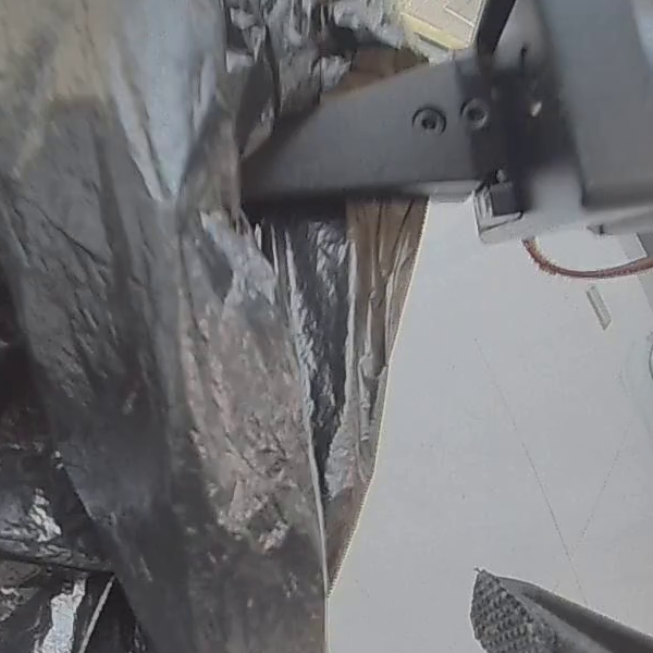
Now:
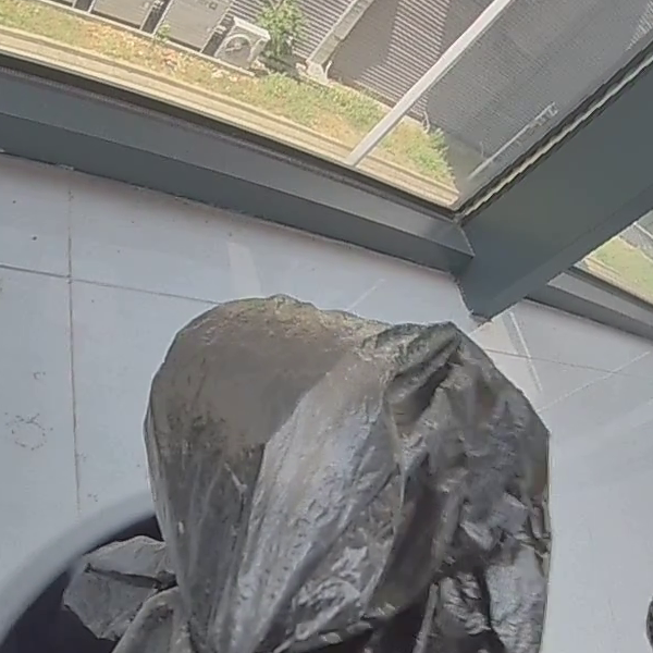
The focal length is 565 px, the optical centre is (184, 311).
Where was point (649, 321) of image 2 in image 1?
hidden
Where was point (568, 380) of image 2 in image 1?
hidden
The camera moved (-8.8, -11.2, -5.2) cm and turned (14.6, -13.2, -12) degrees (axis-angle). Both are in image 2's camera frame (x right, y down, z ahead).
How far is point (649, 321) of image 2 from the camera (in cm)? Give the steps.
Match in image 1: hidden, so can't triangulate
Depth by eye ≈ 126.0 cm
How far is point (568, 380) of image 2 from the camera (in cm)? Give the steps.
Match in image 1: hidden, so can't triangulate
Depth by eye ≈ 92.8 cm
